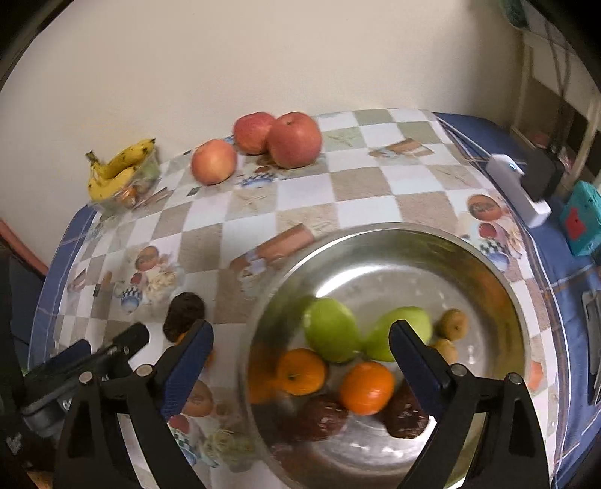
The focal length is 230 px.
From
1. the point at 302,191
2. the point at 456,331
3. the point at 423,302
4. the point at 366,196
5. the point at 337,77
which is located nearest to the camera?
the point at 456,331

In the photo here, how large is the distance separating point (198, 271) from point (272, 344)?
0.425 ft

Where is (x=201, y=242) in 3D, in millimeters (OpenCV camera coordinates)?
(-121, -19, 265)

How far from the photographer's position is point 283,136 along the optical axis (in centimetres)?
26.6

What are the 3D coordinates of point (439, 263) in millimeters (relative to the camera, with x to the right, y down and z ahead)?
(127, 4, 181)

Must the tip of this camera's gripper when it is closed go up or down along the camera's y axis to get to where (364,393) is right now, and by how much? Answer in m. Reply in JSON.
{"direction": "down", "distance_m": 0.049}

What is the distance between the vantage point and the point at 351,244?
0.195 meters

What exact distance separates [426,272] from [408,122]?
287mm

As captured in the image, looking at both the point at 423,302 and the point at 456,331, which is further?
the point at 423,302

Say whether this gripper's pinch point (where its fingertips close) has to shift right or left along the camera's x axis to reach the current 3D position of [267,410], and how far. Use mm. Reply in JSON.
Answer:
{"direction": "left", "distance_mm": 25}

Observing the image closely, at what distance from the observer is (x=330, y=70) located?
30.5cm

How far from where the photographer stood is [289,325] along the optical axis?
7.43 inches

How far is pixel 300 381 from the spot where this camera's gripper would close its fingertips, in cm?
5.1

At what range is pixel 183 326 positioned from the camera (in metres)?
0.192

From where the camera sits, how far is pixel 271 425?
5.41 inches

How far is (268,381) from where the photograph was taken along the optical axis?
160 millimetres

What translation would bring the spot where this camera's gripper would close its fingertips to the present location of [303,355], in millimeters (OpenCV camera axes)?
(2, 32, 25)

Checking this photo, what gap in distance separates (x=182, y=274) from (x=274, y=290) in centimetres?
13.8

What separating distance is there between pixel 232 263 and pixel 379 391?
188 mm

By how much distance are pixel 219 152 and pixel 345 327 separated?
28.5cm

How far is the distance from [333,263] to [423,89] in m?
0.412

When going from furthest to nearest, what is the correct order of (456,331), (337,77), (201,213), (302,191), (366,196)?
(337,77) → (201,213) → (302,191) → (366,196) → (456,331)

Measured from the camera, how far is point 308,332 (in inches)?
6.30

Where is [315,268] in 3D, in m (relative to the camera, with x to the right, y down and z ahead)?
(0.014, 0.008, 0.196)

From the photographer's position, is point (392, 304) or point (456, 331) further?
point (392, 304)

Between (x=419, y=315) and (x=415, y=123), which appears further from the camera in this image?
(x=415, y=123)

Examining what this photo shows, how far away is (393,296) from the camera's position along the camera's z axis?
0.188m
